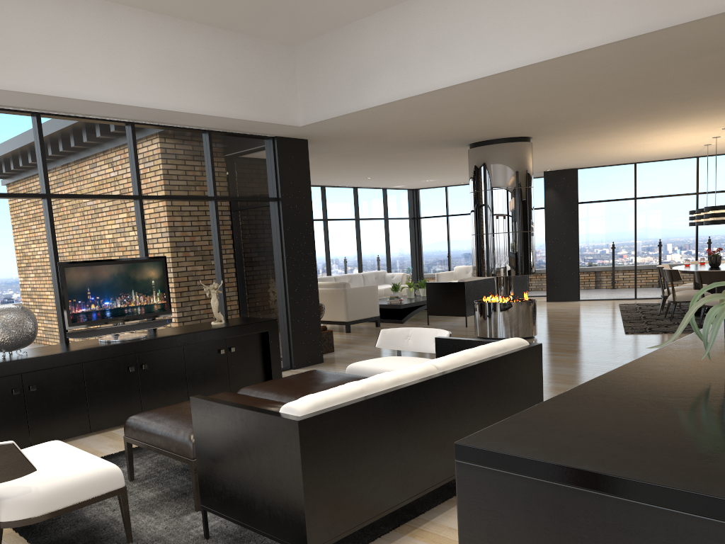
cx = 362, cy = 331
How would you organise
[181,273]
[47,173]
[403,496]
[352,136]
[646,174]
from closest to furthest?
[403,496] → [47,173] → [181,273] → [352,136] → [646,174]

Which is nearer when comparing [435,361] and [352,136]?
[435,361]

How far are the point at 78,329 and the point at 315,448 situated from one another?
404cm

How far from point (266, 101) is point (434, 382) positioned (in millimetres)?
4368

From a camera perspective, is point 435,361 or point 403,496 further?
point 435,361

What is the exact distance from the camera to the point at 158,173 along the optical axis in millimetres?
6264

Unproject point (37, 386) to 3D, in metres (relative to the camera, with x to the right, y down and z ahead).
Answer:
(-2.53, 0.42, 4.87)

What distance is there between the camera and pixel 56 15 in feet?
16.0

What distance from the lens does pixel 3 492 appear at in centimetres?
284

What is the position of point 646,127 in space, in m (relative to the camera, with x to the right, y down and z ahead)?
(3.75, -2.69, 8.24)

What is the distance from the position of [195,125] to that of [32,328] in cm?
268

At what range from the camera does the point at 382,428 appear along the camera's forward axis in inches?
113

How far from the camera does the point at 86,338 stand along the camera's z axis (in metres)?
5.82

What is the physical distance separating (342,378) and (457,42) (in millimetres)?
3017

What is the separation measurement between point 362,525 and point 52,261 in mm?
4174

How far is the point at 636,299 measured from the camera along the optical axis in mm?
12732

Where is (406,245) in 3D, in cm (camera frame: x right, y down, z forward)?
(107, -212, 1529)

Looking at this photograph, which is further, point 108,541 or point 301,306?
point 301,306

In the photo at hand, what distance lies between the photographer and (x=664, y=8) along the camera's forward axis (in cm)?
416

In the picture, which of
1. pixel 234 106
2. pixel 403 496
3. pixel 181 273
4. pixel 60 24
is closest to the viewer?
pixel 403 496

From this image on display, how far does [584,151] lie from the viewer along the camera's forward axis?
33.8ft

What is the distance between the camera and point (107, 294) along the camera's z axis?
5.45m

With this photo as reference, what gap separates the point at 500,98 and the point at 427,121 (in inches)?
43.6
